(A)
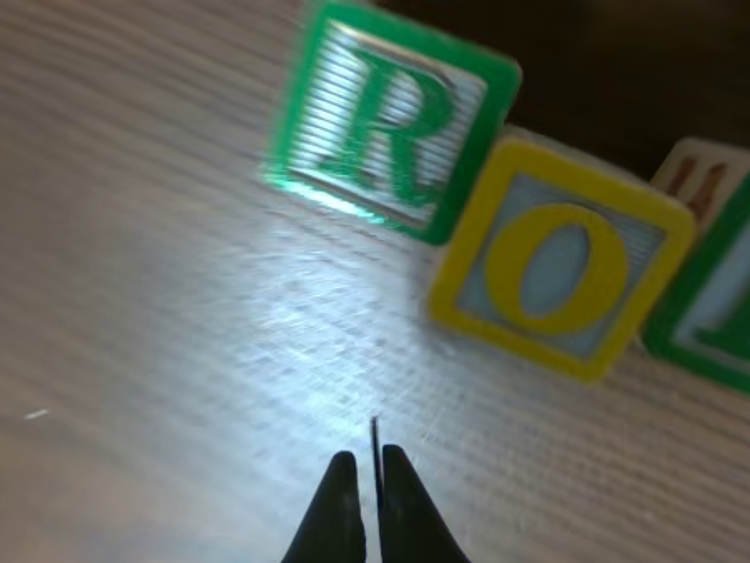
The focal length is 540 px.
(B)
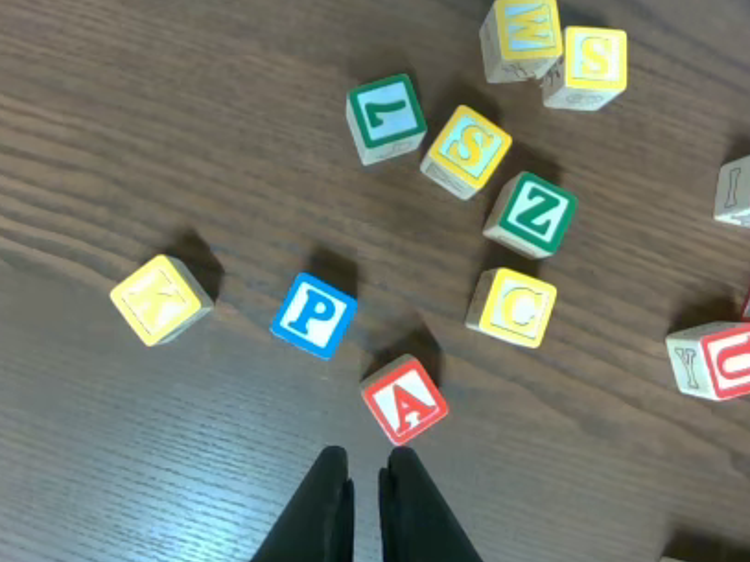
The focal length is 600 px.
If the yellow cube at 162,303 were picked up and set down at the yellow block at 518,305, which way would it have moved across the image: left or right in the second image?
Right
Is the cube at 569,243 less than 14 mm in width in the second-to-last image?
No
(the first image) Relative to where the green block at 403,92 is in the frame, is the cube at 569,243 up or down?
Down
